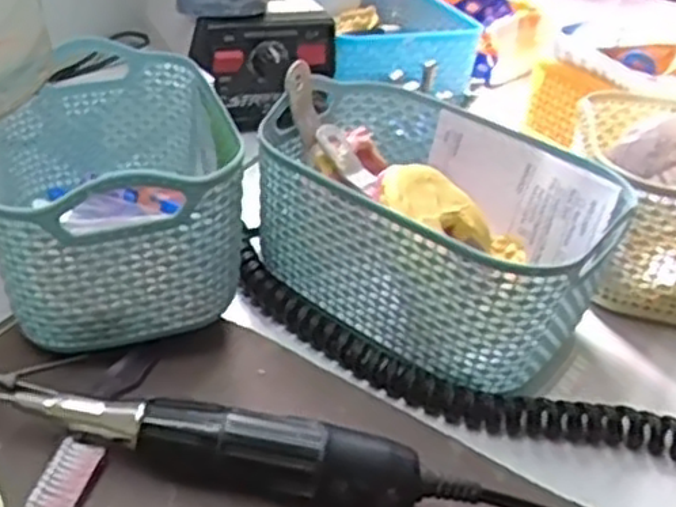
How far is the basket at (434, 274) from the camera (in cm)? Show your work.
Endpoints: (257, 132), (599, 281)
Real size: about 18.9 cm
Size in the image = sqrt((599 - 257)^2 + (281 - 132)^2) = 373 px
Focal length: about 850 px
Depth = focal length * real size / size in the image = 850 * 18.9 / 373 = 43.1 cm
